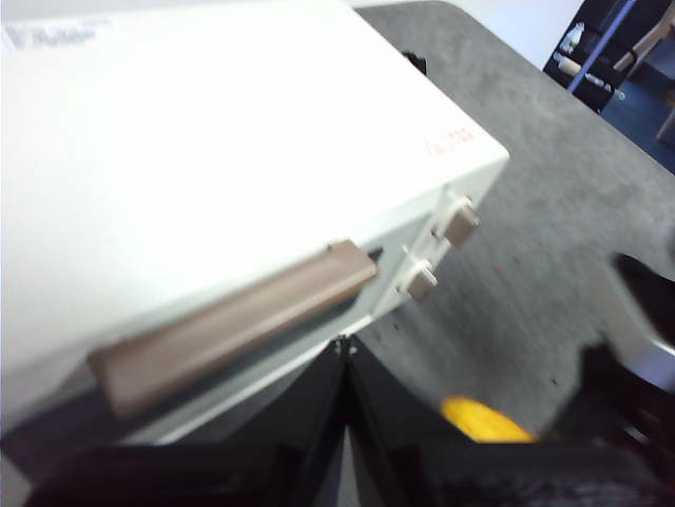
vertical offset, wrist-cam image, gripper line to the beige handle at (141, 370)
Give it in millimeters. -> 38 millimetres down
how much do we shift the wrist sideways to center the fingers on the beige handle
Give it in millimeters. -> 81 millimetres to the left
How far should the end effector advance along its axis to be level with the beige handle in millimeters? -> 56 millimetres
